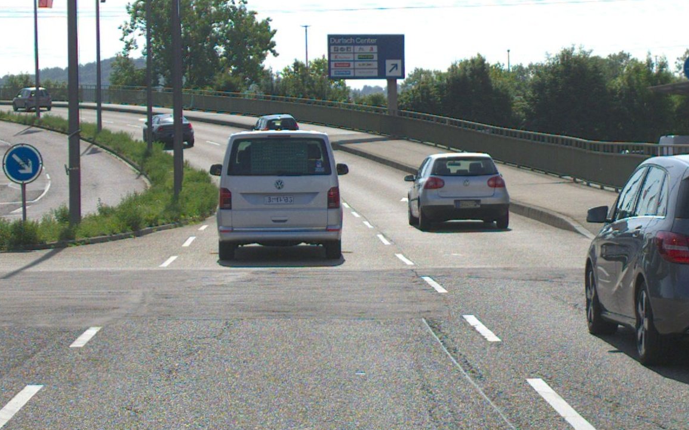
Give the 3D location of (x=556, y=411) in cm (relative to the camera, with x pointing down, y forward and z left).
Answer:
(116, 1219, -126)

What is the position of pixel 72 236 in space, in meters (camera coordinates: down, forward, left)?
(0.36, 34.38, 4.57)

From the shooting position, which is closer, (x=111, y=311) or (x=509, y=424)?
(x=509, y=424)

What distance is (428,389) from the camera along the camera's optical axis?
523 inches

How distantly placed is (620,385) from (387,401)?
1.81 metres

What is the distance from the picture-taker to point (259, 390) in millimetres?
13208

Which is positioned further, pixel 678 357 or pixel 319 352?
pixel 319 352

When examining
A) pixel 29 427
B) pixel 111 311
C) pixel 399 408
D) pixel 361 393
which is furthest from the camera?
pixel 111 311

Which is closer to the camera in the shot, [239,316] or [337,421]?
[337,421]

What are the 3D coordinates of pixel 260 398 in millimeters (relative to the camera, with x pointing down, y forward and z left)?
(1139, 12830, 526)

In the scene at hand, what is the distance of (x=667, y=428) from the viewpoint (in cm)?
1135

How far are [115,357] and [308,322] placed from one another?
323 centimetres

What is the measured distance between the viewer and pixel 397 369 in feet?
47.6

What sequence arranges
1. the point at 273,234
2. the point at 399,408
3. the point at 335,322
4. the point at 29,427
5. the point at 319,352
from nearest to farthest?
the point at 29,427 < the point at 399,408 < the point at 319,352 < the point at 335,322 < the point at 273,234

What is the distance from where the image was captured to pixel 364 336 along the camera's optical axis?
17.0 metres

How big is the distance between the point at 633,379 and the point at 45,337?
5.47 metres

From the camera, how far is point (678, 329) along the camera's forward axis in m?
14.2

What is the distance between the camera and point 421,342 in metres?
16.4

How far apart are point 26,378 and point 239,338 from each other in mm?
3299

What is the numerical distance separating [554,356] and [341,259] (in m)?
12.3

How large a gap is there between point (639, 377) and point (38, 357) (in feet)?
14.9

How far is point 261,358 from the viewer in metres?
15.2

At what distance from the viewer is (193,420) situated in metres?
11.8
